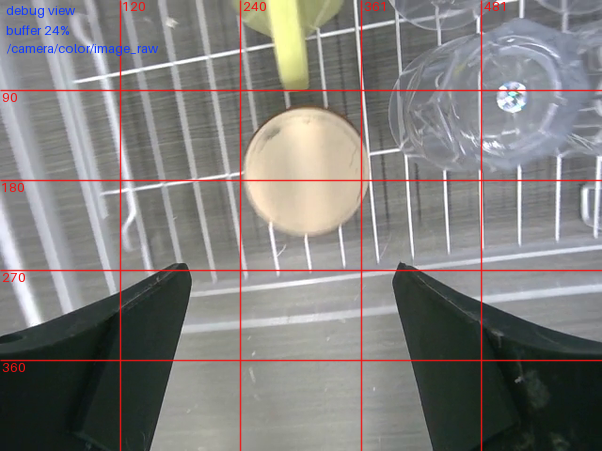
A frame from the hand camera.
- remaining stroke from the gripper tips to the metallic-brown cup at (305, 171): 0.06 m.
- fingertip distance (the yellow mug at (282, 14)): 0.12 m.
